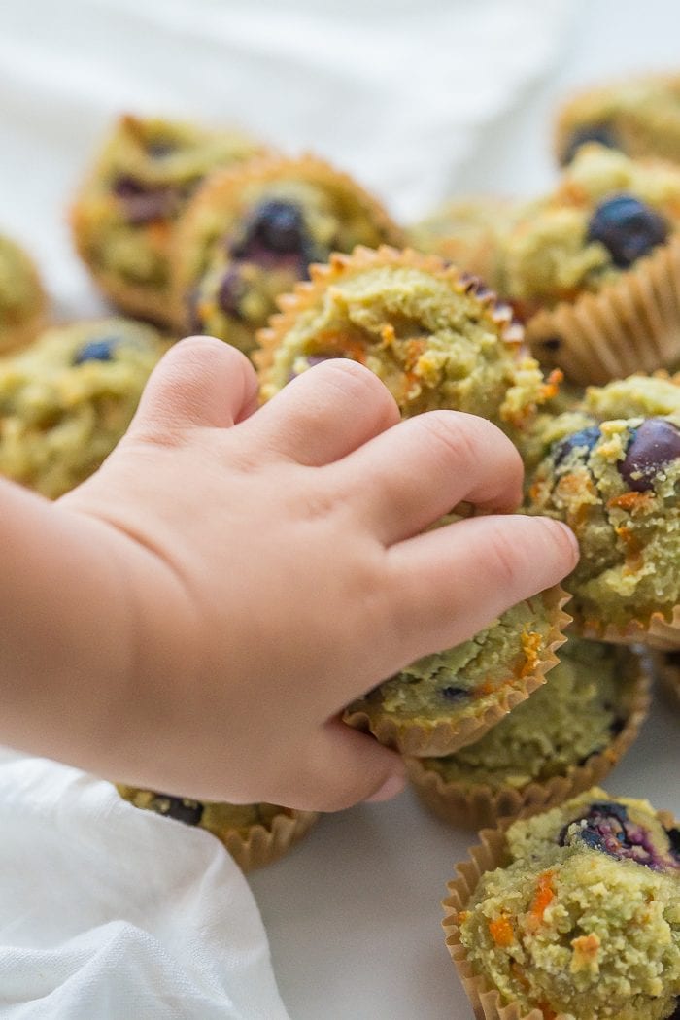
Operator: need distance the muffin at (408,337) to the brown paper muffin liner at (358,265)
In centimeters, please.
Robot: Roughly 1.9 centimeters
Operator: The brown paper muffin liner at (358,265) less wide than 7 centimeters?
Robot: Yes
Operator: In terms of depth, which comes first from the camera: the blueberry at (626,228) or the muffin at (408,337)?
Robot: The muffin
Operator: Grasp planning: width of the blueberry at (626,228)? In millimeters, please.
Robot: Roughly 15 millimeters
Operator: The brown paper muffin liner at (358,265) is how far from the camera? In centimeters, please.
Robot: Roughly 28.7 centimeters
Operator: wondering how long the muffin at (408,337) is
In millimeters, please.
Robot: Roughly 46 millimeters
